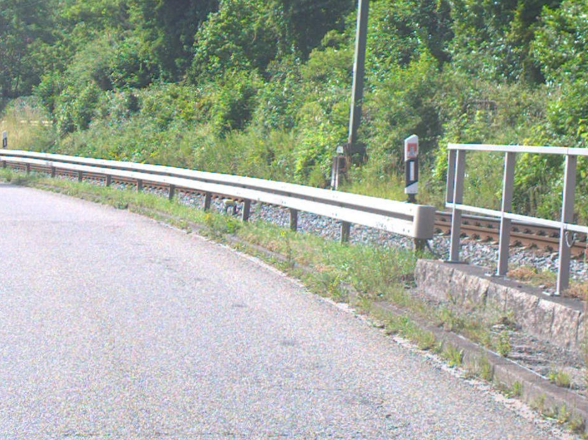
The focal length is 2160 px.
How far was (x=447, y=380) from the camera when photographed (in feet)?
44.7

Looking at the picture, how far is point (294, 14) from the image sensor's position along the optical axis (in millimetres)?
66930

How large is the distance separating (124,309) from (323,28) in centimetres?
4921

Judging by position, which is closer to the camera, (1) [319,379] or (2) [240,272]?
(1) [319,379]

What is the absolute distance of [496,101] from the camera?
44445mm

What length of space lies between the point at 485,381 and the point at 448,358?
1583mm

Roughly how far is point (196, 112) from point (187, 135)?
43.0 inches

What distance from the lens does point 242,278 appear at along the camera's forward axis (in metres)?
22.4

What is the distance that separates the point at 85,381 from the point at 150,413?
63.0 inches

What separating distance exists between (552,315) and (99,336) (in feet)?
10.9

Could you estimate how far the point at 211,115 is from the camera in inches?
2716

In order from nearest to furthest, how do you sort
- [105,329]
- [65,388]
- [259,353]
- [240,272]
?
1. [65,388]
2. [259,353]
3. [105,329]
4. [240,272]

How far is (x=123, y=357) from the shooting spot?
14.7 m

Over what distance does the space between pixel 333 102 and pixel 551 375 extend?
4438 centimetres

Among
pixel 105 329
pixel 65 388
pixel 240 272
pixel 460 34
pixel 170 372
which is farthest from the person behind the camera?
pixel 460 34

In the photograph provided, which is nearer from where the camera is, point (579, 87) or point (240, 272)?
point (240, 272)

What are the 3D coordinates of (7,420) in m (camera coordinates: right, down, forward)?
(-1.51, 1.06, 11.43)

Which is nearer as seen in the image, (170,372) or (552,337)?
(170,372)

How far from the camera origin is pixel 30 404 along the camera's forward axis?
1196 cm

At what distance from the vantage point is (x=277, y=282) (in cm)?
2184

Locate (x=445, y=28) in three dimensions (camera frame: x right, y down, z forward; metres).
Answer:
(3.82, -4.82, 54.80)

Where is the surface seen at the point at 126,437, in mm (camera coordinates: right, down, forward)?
(-841, 1088, 10895)

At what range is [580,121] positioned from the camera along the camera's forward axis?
39.1 metres
